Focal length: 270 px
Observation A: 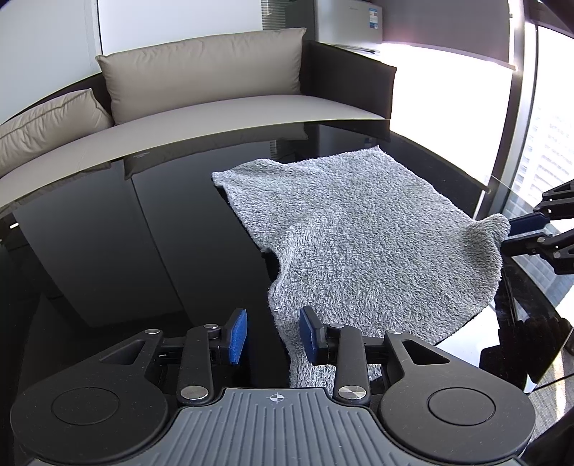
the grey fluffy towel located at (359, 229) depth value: 24.3 centimetres
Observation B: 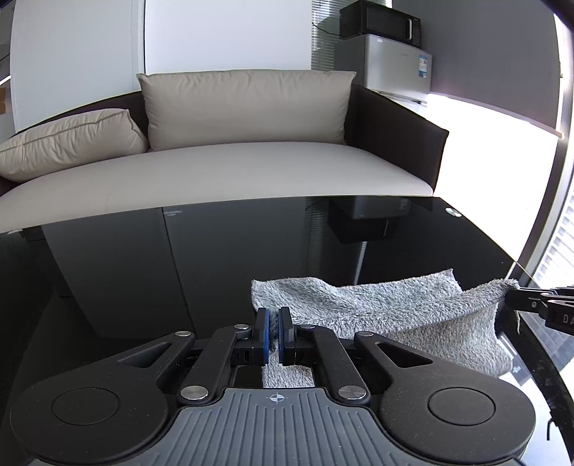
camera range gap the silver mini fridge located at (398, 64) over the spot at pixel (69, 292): 83.7 centimetres
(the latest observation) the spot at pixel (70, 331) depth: 23.9 centimetres
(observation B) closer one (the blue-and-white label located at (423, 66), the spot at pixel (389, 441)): The spot at pixel (389, 441)
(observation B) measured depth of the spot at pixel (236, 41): 109.3 centimetres
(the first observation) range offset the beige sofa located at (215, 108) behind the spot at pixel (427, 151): 45.8 centimetres
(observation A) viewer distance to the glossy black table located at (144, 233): 26.4 centimetres
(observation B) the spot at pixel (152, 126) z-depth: 104.0 centimetres
